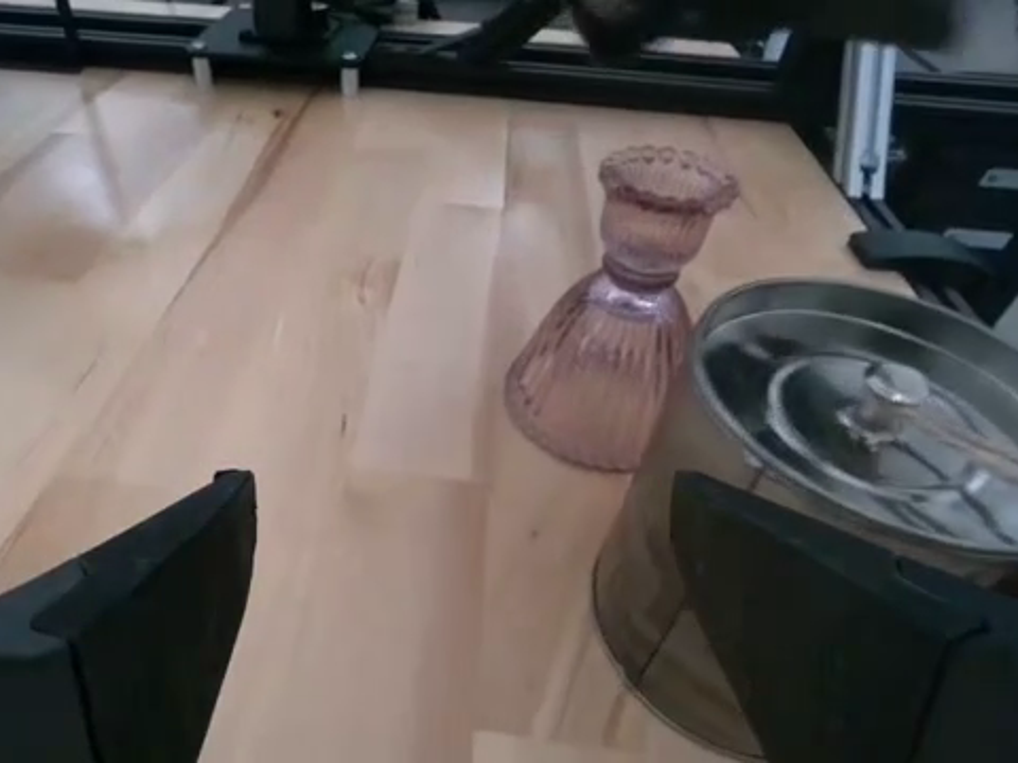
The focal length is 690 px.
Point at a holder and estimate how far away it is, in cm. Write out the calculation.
Location: (616, 318)
Opposite edges: (557, 457), (683, 151)
Size in pixels = √((683 - 557)² + (457 - 151)²) = 331 px
Actual size ≈ 10.5 cm
Distance from the camera = focal length · actual size / size in pixels = 690 · 10.5 / 331 = 21.9 cm
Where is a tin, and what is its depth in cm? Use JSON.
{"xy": [849, 488], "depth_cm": 12.4}
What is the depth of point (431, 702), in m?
0.173
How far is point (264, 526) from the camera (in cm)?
21.0
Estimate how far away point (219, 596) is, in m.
0.089
